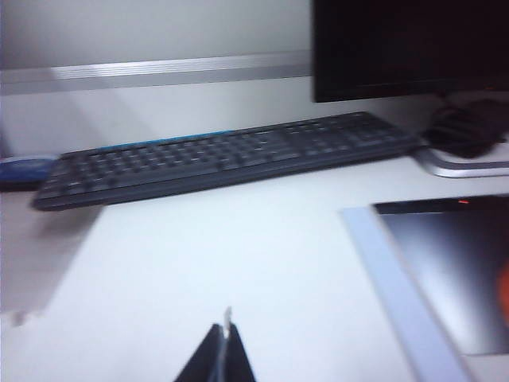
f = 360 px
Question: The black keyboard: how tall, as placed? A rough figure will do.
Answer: Approximately 3 cm.

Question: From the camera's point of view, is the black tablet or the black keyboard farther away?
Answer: The black keyboard.

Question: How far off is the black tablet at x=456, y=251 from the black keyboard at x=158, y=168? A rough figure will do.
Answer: Approximately 30 cm.

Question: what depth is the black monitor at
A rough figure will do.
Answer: Approximately 37 cm.

